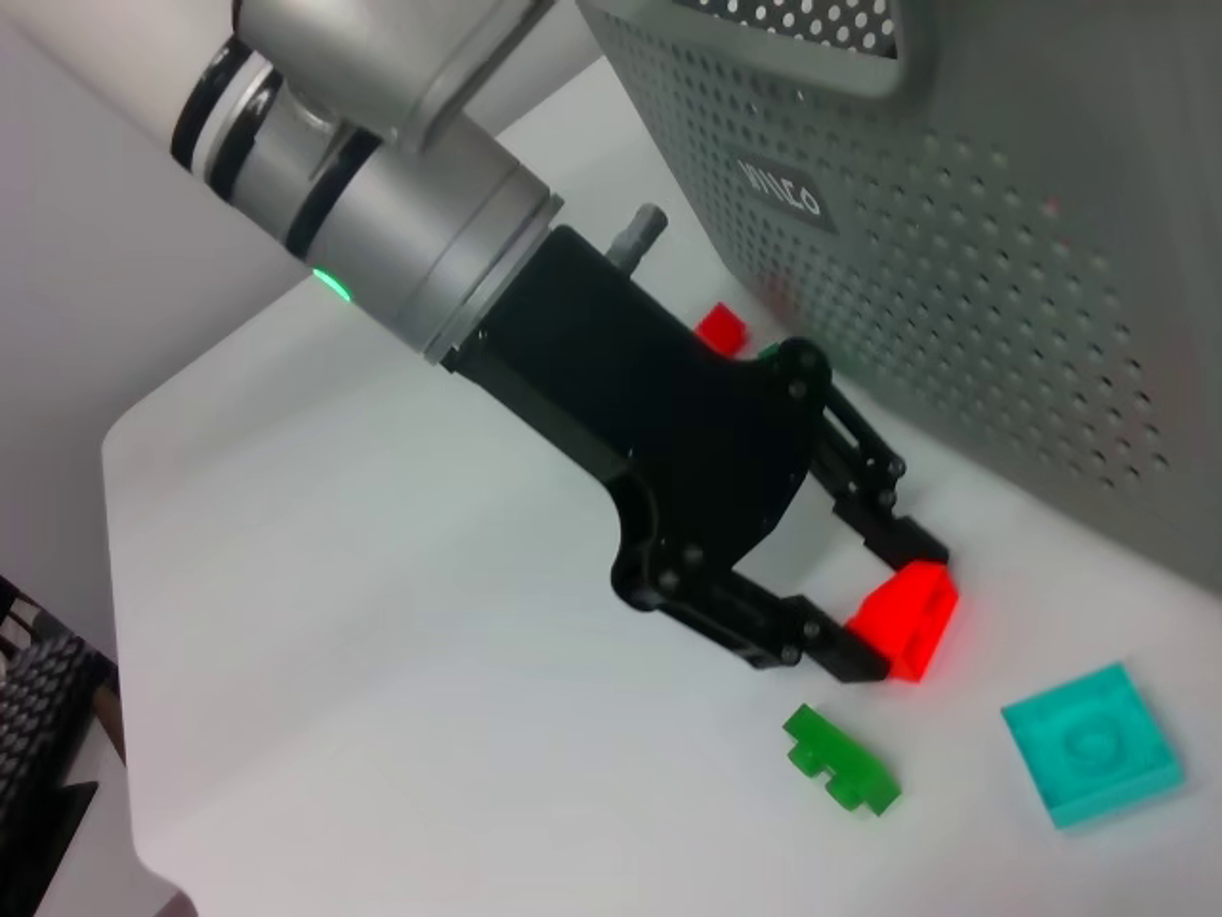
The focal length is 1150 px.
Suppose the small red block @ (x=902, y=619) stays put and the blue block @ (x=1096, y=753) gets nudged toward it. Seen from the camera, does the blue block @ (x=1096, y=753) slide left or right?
left
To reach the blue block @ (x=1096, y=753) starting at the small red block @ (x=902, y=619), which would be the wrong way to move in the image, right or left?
left
